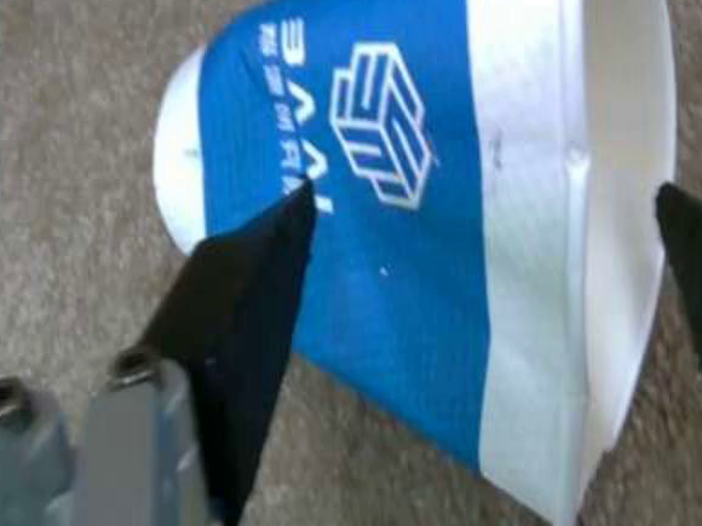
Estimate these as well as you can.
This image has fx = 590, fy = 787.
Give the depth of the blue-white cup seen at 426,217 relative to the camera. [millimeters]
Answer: I'd say 134 millimeters.
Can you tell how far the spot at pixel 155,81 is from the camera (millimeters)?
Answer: I'd say 291 millimeters.
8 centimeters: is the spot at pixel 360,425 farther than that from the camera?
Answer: Yes
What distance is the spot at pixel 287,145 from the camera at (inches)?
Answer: Maybe 6.2 inches.
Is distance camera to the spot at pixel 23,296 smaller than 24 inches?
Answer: Yes
